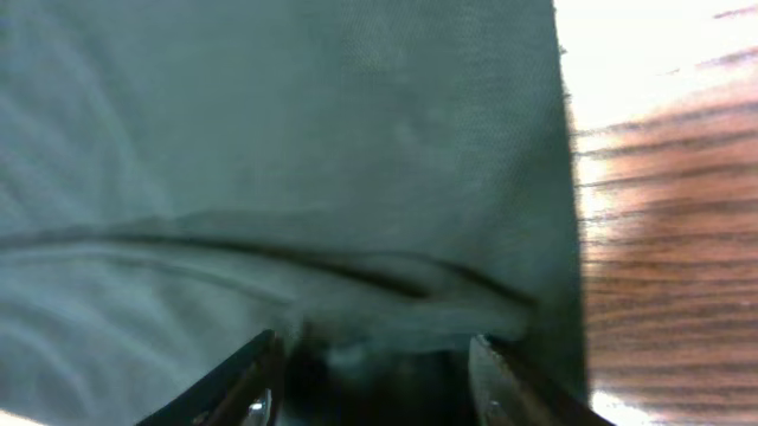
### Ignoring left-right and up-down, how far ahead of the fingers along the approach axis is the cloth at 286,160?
1.4 in.

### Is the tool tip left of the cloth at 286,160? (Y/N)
N.

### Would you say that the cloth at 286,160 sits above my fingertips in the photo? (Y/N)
Y.

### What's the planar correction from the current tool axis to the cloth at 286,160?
Left: 1.0 in, up: 1.5 in.

